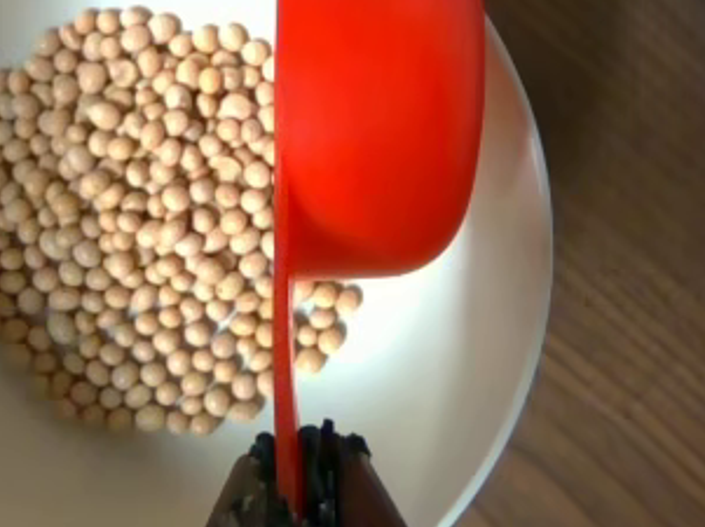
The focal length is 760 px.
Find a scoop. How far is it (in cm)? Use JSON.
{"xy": [378, 55], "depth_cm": 9.9}
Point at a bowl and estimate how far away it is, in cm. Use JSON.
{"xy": [10, 521], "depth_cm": 17.8}
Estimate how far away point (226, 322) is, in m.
0.207
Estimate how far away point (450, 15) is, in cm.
10.2
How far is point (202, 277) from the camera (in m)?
0.201
